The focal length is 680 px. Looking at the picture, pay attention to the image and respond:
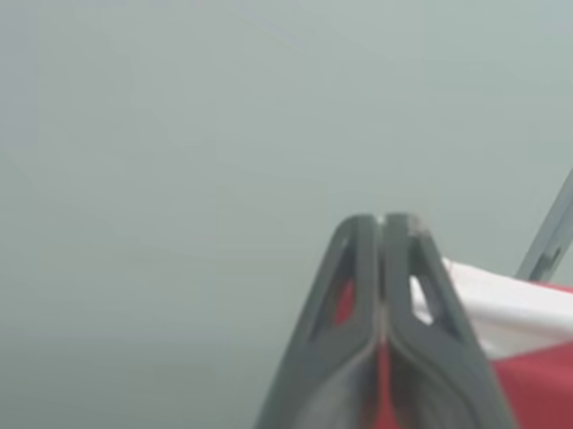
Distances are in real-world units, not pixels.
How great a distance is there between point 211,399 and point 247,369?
0.05 meters

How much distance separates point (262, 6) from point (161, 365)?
353mm

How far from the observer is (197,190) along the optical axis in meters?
0.60

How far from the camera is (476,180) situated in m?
0.70

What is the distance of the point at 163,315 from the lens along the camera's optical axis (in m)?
0.66

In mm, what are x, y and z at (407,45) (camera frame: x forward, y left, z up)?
(595, -107, 150)

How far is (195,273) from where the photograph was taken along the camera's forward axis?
645 mm

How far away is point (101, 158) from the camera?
1.842 feet

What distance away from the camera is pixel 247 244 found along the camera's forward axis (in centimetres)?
64.8

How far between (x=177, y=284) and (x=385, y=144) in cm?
22.9

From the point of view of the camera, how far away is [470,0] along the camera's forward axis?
59.3cm

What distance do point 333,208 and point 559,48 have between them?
0.28 meters

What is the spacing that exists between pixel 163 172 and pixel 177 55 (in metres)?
0.10

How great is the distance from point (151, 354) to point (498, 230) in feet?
1.27

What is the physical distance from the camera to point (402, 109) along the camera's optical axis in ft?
2.06

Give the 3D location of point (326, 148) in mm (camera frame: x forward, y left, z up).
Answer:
(623, -38, 60)

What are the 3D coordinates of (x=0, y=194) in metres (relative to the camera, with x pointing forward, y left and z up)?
(0.551, 0.211, 0.016)

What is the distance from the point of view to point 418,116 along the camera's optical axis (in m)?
0.64
